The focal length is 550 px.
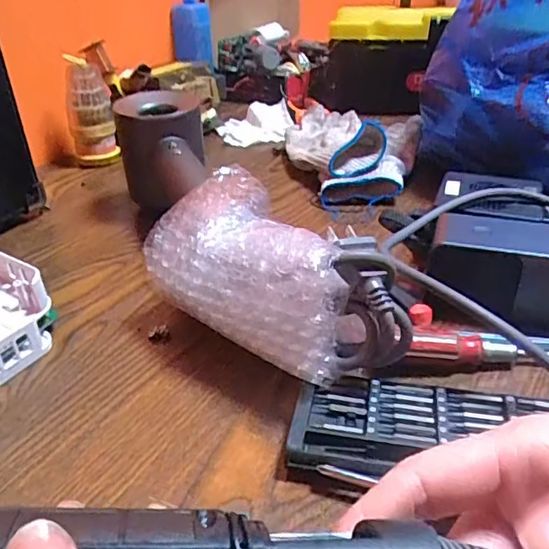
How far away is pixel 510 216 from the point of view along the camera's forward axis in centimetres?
39.2

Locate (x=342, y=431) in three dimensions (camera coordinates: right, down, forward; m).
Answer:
(0.034, 0.079, 0.275)

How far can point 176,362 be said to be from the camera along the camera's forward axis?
0.342 metres

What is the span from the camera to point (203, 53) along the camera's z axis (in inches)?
30.45

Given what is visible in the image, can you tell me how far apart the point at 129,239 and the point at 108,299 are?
0.302 feet

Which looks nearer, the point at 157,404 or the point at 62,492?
the point at 62,492

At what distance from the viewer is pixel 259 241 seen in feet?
0.969

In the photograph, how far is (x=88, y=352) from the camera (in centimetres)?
35.2

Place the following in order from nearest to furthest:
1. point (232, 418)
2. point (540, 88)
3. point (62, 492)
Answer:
point (62, 492)
point (232, 418)
point (540, 88)

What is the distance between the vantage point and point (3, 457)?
0.280 metres

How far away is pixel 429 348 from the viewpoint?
1.054 feet

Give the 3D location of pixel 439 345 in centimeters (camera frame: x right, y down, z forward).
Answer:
(9.7, 4.2, 32.1)

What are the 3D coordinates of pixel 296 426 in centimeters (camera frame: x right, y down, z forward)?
(1.1, 7.7, 27.6)

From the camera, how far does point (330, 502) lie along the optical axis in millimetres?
256

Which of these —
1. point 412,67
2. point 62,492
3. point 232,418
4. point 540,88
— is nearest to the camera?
point 62,492

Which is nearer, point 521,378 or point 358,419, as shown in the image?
point 358,419

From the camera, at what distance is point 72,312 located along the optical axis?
38.9 cm

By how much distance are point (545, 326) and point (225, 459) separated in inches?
9.11

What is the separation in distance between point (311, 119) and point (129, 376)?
416 mm

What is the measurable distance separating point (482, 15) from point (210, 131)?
1.118 ft

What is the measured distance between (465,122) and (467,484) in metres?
0.423

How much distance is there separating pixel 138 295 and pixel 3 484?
0.528ft

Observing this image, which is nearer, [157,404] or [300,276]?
[300,276]
